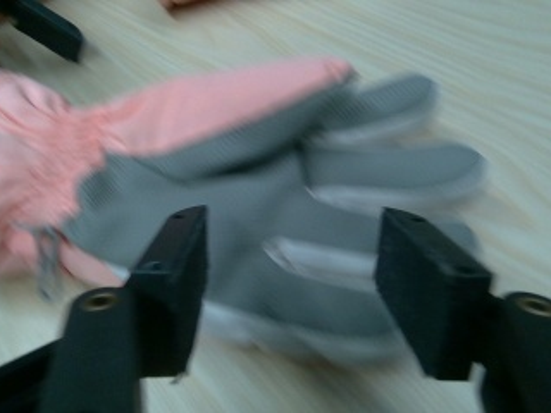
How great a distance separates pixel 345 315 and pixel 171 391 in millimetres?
69

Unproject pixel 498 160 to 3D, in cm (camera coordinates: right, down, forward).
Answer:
(10.1, -2.1, 17.4)

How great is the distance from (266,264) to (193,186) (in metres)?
0.050

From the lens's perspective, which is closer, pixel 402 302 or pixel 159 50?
pixel 402 302

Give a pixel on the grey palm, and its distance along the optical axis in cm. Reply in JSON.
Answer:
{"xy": [262, 214], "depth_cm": 14.8}

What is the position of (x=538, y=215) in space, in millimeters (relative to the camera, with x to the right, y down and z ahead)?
(108, 4, 159)

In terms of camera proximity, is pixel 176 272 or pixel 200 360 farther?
pixel 200 360

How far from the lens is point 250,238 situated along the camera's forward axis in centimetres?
14.0

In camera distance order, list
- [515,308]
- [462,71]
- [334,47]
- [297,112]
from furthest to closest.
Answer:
[334,47]
[462,71]
[297,112]
[515,308]

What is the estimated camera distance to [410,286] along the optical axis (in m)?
0.083

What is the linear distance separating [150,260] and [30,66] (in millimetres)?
256

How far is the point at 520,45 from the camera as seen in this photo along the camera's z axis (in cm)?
21.2

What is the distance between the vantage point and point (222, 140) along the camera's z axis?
0.155m

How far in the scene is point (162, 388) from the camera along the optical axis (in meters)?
0.132

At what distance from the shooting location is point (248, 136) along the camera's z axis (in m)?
0.157

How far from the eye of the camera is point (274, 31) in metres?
0.242

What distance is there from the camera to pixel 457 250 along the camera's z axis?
0.078m

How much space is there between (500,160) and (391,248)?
114 millimetres
